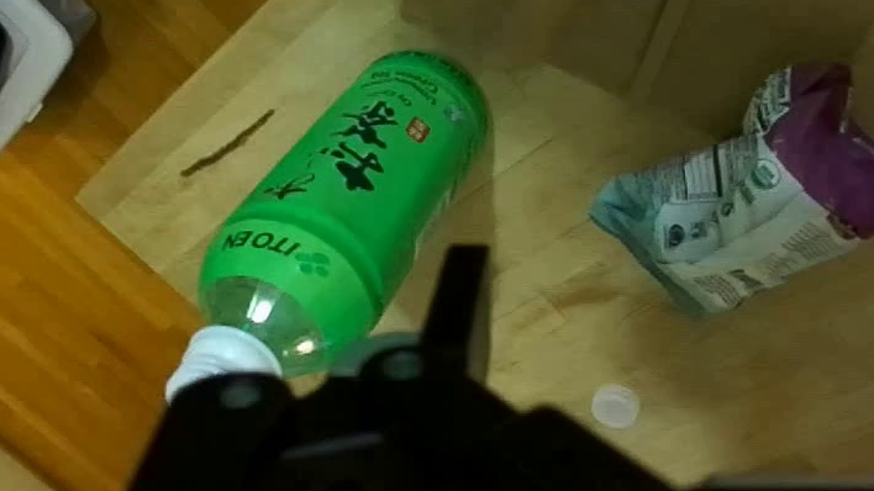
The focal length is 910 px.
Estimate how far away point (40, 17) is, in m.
1.502
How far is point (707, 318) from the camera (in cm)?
47.6
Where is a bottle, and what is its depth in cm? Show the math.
Position in the image: (307, 262)
Opposite edges: (252, 192), (397, 287)
Apparent span = sqrt((397 - 252)^2 + (287 - 192)^2) = 173 px
Physical span ≈ 6.2 cm
Depth = focal length * physical span / apparent span = 910 * 6.2 / 173 = 32.6 cm
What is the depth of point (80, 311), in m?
2.079
